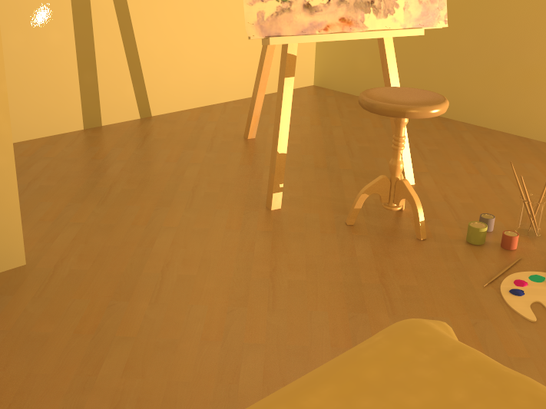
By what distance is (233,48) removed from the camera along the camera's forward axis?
4629 mm

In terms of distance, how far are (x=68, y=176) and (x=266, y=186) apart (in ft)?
3.16

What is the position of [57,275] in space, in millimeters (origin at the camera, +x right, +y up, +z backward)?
(-760, -251, -2379)

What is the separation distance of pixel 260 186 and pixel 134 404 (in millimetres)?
1629

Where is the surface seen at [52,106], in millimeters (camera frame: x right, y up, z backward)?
(-1260, 562, -3833)

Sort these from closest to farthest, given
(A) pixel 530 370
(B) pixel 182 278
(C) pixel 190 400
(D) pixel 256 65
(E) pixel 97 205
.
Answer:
(C) pixel 190 400
(A) pixel 530 370
(B) pixel 182 278
(E) pixel 97 205
(D) pixel 256 65

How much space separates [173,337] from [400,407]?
3.43ft

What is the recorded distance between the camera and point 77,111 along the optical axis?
3.95 metres

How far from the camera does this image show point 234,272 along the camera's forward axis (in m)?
2.45

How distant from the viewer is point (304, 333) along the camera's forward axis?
2109 millimetres

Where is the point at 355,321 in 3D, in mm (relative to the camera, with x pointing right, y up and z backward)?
(262, -372, -2182)

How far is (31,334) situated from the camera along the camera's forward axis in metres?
2.04

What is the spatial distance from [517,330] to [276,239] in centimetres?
96

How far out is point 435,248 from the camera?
8.84ft

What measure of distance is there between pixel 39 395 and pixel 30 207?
1310 mm

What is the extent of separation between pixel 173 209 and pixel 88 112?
4.50 ft

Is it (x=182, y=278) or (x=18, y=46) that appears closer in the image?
(x=182, y=278)

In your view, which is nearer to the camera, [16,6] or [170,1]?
[16,6]

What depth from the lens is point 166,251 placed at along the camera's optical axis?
8.48 feet

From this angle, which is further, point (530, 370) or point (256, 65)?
point (256, 65)

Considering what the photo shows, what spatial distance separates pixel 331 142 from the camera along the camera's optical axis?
3.94 metres

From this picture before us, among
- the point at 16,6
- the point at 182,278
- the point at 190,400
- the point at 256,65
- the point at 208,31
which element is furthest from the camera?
the point at 256,65

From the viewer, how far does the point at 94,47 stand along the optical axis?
3898 millimetres
